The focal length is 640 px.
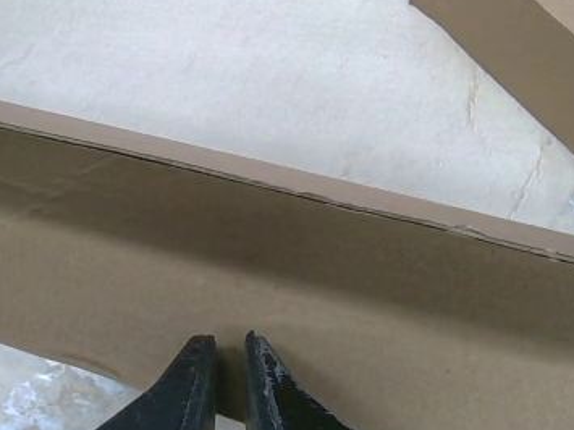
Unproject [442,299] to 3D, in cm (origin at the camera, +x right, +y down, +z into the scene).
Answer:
(3.6, 2.0, 15.2)

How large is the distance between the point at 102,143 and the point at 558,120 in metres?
0.271

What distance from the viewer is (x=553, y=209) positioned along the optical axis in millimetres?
342

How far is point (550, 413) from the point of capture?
14.3 cm

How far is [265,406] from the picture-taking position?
0.099 metres

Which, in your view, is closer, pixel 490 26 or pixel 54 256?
pixel 54 256

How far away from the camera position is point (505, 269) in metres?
0.153

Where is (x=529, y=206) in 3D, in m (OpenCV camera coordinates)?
(0.125, -0.004, 0.343)

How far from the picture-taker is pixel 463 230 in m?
0.135

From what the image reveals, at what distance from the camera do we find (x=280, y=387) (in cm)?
10.7

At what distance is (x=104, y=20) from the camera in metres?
0.387

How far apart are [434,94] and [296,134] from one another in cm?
7.8

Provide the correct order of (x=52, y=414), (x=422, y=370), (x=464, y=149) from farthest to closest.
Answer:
(x=464, y=149) → (x=52, y=414) → (x=422, y=370)

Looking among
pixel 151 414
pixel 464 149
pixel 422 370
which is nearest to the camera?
pixel 151 414

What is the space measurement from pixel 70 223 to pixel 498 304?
0.107 metres

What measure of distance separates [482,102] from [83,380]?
0.262m

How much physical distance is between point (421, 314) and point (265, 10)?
0.276 m

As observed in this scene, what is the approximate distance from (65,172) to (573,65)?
247 millimetres

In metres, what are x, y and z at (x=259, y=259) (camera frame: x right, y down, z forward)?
(-0.007, 0.011, 0.156)

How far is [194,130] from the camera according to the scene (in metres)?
0.364

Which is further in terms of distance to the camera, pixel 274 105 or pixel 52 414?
pixel 274 105

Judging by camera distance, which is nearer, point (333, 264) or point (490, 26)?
point (333, 264)

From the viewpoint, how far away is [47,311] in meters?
0.155
